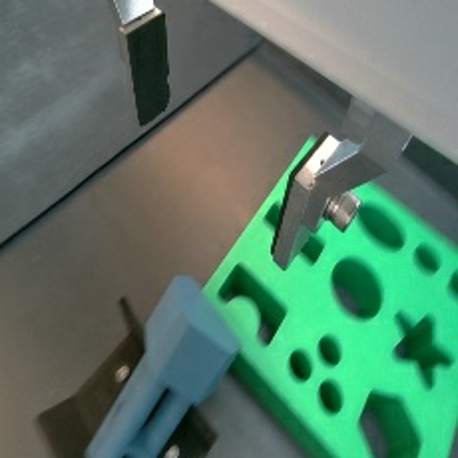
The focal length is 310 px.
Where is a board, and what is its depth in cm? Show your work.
Position in the image: (397, 293)
Edge pixels: (286, 427), (433, 232)
Span in the image = sqrt((433 - 286)**2 + (427 - 232)**2) = 244 px
Actual span ~ 23.8 cm
Depth = focal length * actual span / span in the image = 310 * 23.8 / 244 = 30.2 cm
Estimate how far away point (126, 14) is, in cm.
13.0
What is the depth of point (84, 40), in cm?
40.5
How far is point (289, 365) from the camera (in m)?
0.317
